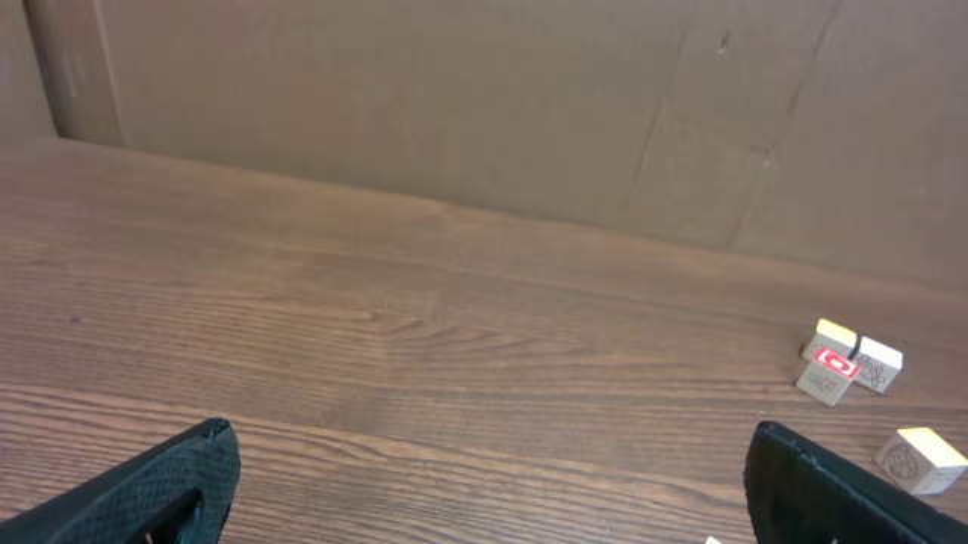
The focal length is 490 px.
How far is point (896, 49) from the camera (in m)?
0.513
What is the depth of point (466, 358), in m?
0.369
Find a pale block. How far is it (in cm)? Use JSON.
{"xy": [879, 357], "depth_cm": 40.7}
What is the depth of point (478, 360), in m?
0.369
